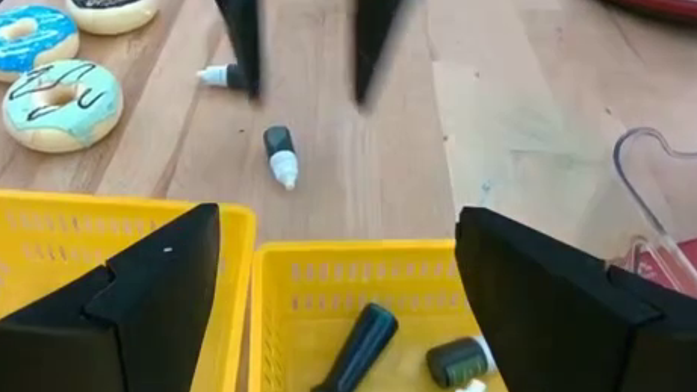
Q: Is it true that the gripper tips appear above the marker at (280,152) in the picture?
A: No.
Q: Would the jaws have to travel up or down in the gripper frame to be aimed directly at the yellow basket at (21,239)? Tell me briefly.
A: You'd move down.
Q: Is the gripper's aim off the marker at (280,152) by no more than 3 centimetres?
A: No
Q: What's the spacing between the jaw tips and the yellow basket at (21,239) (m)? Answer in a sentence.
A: The yellow basket at (21,239) lies roughly 0.225 metres from the fingertips.
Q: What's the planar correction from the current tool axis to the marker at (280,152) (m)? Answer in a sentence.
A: The gripper should go 0.016 metres to the left and 0.066 metres down.
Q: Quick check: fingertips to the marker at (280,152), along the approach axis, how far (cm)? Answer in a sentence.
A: Along the gripper's pointing direction, the marker at (280,152) lies ahead of the fingertips by 20.7 centimetres.
